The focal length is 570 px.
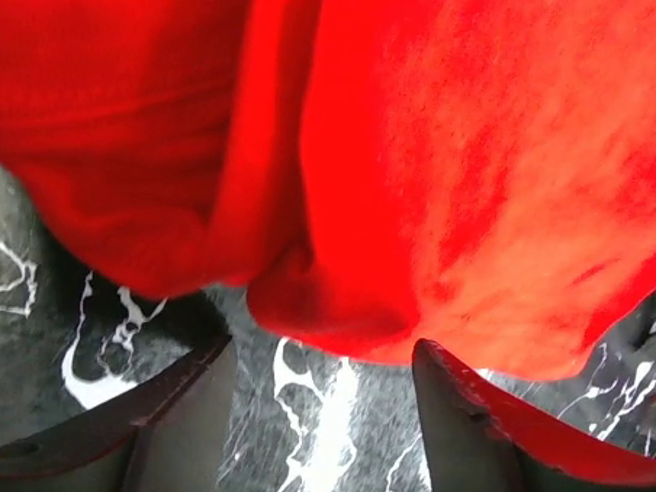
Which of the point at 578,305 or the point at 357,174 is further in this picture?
the point at 578,305

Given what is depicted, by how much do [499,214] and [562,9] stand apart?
5.0 cm

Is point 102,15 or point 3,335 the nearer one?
point 102,15

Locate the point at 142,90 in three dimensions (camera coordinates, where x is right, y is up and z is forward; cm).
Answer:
(-3.4, 2.8, 10.6)

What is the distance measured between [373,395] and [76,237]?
110 mm

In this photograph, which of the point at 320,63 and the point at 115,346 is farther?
the point at 115,346

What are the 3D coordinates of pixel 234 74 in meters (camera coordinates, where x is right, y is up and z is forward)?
(-0.018, 0.033, 0.112)

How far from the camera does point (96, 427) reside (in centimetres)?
8.5

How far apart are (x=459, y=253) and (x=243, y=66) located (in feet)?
0.259

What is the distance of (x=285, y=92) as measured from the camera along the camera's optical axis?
0.342ft

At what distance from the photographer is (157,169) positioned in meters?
0.114

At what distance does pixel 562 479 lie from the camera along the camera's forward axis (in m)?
0.060

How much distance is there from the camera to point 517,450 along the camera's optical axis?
0.077 meters

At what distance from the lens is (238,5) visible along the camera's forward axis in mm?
107

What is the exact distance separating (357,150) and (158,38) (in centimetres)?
4.2

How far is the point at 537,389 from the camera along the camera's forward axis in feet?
0.716

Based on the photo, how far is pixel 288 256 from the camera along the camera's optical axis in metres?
0.125
